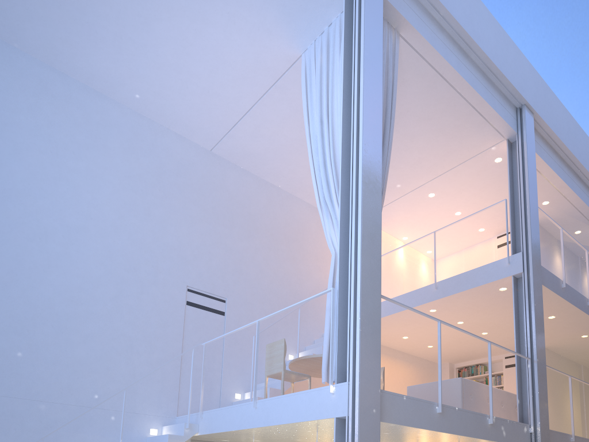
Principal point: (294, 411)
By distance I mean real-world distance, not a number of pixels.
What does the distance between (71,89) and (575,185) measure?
4420 mm

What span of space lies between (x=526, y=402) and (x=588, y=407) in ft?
10.6

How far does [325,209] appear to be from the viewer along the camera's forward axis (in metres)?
2.72

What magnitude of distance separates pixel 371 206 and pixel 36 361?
7.48 feet

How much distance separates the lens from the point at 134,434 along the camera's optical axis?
3.42 m

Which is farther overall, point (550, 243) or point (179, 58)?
point (550, 243)

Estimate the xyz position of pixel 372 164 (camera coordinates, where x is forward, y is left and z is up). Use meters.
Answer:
(2.41, -0.40, 1.26)

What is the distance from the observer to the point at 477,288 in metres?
3.88

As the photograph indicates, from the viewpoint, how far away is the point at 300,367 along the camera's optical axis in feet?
10.8

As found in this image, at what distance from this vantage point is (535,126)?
397 cm

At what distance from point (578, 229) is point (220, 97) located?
3.95m

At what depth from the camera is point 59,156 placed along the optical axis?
3278mm

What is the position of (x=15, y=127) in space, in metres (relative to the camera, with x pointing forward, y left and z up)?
(3.12, 1.84, 1.87)

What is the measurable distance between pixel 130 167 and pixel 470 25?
259 centimetres

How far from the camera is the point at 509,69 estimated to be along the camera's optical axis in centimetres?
357

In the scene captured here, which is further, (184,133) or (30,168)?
(184,133)

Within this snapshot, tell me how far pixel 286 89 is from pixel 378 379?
2.51m

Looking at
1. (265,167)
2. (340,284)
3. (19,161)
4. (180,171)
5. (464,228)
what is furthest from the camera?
(464,228)

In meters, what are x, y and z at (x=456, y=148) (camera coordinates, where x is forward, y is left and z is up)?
(3.95, -1.35, 2.20)

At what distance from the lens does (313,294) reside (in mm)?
4700

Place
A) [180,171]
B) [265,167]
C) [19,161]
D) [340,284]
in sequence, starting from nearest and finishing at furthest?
[340,284], [19,161], [180,171], [265,167]

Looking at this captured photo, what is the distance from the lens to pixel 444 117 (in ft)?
11.9

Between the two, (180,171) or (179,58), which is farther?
(180,171)
